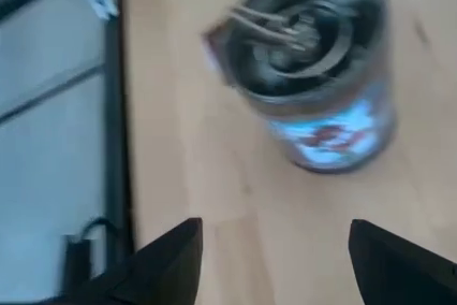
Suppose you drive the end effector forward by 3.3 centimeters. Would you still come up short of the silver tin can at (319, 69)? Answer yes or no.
yes
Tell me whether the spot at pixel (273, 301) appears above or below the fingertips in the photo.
In the photo, the spot at pixel (273, 301) is below the fingertips.
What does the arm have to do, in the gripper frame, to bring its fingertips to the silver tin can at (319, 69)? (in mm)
The TCP reaches the silver tin can at (319, 69) after a tool-frame translation of 21 millimeters right, 45 millimeters up and 63 millimeters forward.
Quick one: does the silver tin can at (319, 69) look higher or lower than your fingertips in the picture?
In the picture, the silver tin can at (319, 69) appears higher than the fingertips.
